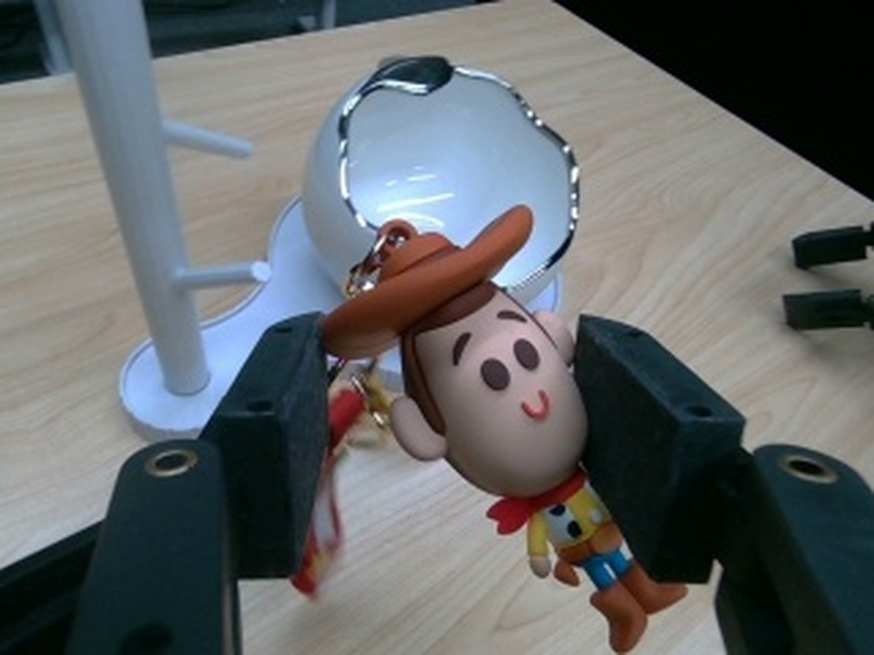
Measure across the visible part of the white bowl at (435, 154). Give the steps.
Physical span ~ 13.4 cm
Edges: (307, 164), (576, 188)
Span in pixels = sqrt((576 - 307)**2 + (188 - 164)**2) = 270 px
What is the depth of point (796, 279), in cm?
40.4
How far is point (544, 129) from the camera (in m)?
0.303
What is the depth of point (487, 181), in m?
0.339
